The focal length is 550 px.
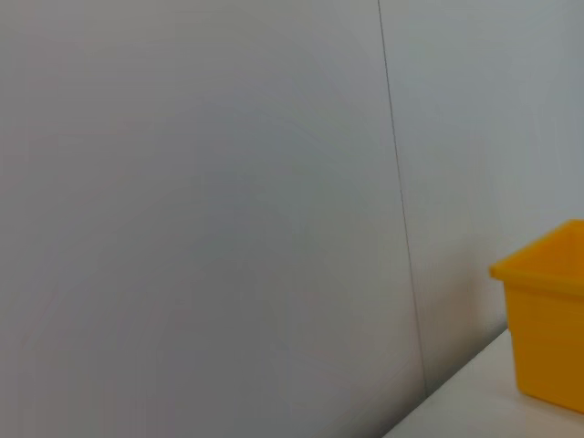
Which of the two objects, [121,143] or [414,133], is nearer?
[121,143]

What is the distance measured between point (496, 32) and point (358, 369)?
1.172ft

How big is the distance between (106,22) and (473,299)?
0.440 m

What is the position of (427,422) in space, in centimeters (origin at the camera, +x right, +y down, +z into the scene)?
(11.7, 16.6, 46.4)

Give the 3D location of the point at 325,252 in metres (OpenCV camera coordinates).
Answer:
(0.030, 0.024, 0.432)

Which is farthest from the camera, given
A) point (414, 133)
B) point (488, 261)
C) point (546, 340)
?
point (488, 261)

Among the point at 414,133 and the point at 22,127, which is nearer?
the point at 22,127

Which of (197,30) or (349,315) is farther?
(349,315)

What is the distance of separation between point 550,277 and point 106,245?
0.309m

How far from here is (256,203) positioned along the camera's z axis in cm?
38.4

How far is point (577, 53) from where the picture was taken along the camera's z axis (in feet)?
2.191

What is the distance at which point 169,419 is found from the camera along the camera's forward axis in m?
0.350

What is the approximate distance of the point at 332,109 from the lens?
0.425 m

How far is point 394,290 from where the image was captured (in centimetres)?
49.2

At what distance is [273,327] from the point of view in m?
0.402

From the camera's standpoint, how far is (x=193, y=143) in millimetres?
348

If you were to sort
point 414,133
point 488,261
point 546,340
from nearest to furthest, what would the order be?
point 546,340
point 414,133
point 488,261

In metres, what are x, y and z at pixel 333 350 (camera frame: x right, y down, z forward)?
(0.038, 0.104, 0.445)

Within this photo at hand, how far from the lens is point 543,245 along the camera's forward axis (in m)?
0.483

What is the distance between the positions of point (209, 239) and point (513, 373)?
0.323 metres

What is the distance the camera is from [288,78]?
0.394 metres

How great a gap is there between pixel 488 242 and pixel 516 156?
0.100m

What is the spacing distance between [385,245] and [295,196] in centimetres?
11.4
